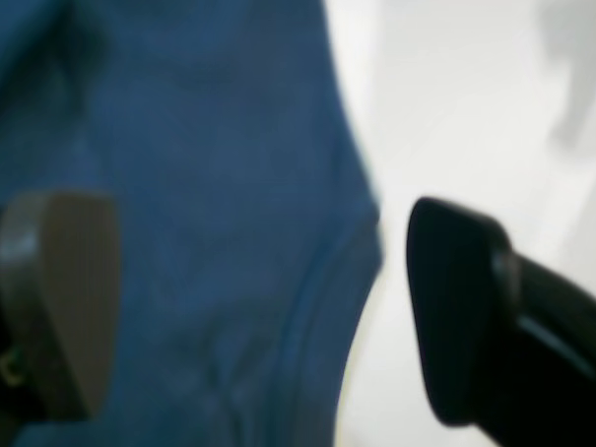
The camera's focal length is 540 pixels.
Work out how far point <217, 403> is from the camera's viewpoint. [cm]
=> Point <217, 403> sits 19.4 centimetres from the camera.
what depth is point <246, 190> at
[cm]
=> Looking through the camera, point <246, 190> is about 20.8 centimetres away.
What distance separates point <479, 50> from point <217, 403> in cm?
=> The straight-line distance between point <479, 50> and point <217, 403> is 19.0 centimetres.
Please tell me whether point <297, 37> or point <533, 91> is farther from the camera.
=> Comparing point <297, 37> with point <533, 91>, the object at greater depth is point <533, 91>.
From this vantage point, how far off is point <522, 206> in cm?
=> Point <522, 206> sits 25.3 centimetres from the camera.
